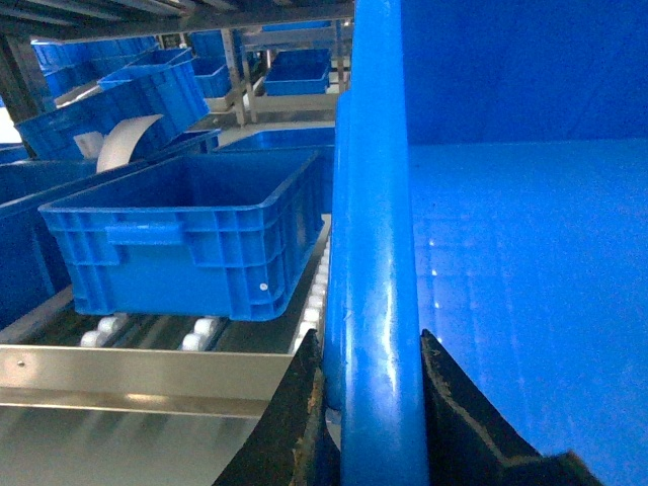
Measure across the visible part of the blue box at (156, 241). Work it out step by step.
True span ≈ 43.2 cm
Endpoints: (60, 247), (320, 232)
Span in pixels = √((320 − 60)² + (247 − 232)²) = 260 px
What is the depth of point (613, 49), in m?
0.25
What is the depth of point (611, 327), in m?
0.23
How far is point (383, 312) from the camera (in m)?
0.08
